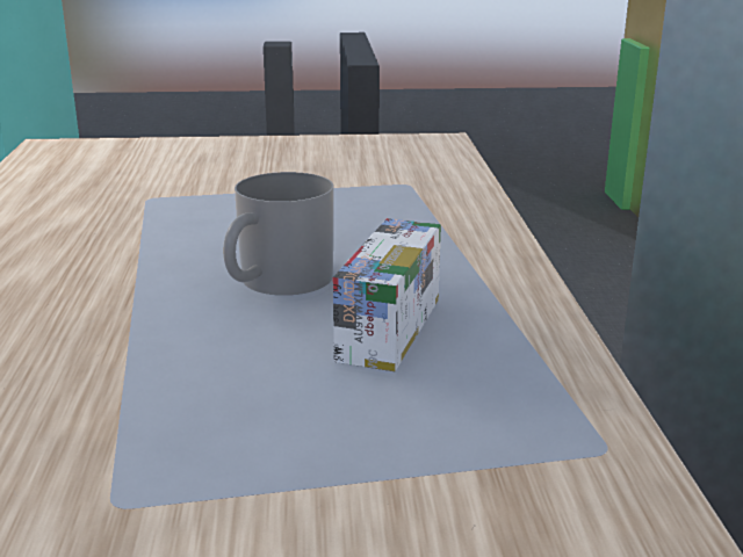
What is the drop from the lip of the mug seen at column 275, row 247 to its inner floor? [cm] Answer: 7.4 cm
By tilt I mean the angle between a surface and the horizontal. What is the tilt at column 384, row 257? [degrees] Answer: 0 degrees
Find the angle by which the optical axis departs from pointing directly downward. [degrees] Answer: 67 degrees
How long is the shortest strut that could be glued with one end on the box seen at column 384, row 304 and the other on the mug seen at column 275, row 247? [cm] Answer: 5.1 cm
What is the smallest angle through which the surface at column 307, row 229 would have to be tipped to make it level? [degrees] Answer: 89 degrees
